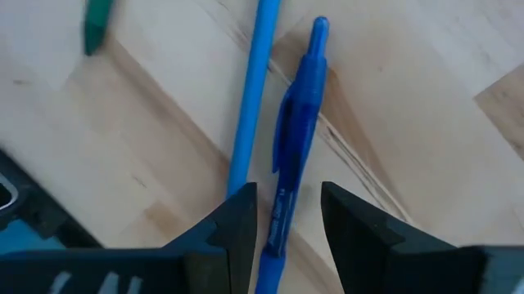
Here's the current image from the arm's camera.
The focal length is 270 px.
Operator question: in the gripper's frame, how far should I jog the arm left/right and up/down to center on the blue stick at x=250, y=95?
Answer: 0.017 meters left / 0.039 meters up
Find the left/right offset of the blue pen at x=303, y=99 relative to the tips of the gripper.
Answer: 0.003 meters right
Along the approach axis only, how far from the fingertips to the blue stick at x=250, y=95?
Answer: 0.009 meters
